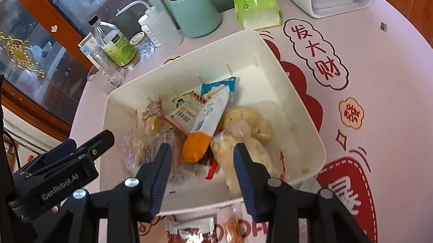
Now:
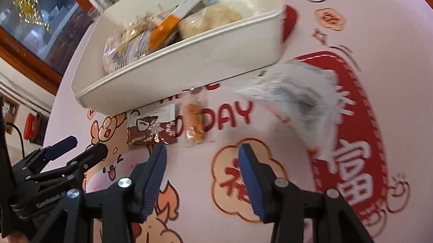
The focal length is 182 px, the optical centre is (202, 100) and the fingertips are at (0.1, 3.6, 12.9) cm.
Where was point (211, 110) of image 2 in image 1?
[246, 221]
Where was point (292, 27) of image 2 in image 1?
[318, 129]
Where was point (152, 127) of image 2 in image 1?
[194, 236]
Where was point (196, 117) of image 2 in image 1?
[235, 230]
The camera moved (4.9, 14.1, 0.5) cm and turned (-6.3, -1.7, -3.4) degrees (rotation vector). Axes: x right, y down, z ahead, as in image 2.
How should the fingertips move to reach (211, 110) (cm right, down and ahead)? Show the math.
Same point in image 1: (246, 221)
Lens distortion: too large to triangulate
Depth by eye ≈ 22.5 cm
Right of the camera = (x − centre x) × depth / focal length = (211 − 202) × 22.5 / 182 = 1.1 cm
Down from the camera = (y − centre y) × depth / focal length = (110 − 100) × 22.5 / 182 = 1.2 cm
From the fingertips = (right, down, depth) − fingertips = (1.1, 1.2, 22.5) − (0.1, 3.6, 12.9) = (1.0, -2.4, 9.6) cm
If I closed now, would that point be between the fingertips? no
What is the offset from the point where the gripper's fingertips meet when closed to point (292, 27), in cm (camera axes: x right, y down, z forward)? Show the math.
Same point in image 1: (318, 129)
Lens distortion: too large to triangulate
Depth by eye ≈ 23.5 cm
Right of the camera ≈ 13.7 cm
Down from the camera ≈ -11.1 cm
From the fingertips = (right, down, depth) − fingertips = (13.7, -11.1, 23.5) − (0.1, 3.6, 12.9) = (13.6, -14.7, 10.6) cm
If I closed now, would that point be between the fingertips? no
